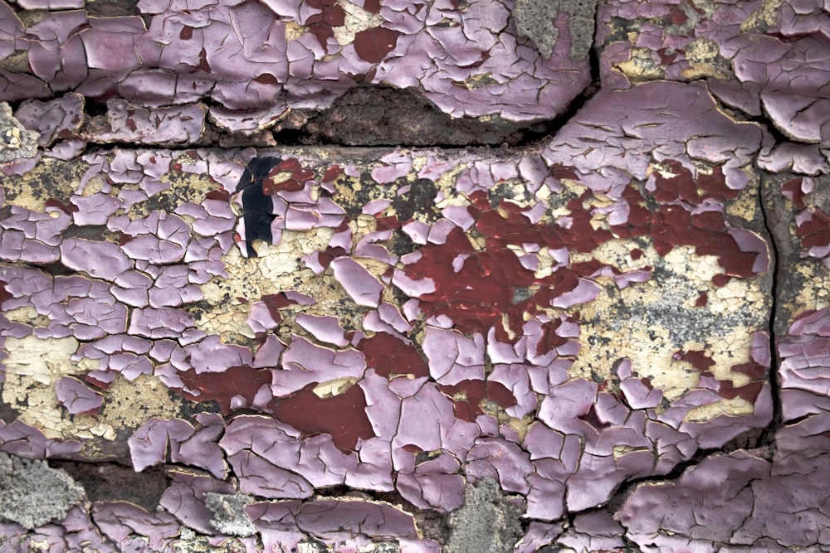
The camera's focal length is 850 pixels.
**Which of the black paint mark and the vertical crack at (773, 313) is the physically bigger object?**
vertical crack

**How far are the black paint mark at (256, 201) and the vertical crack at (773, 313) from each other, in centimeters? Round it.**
11

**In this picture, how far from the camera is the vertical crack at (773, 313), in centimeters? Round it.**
18

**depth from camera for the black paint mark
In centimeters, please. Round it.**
18

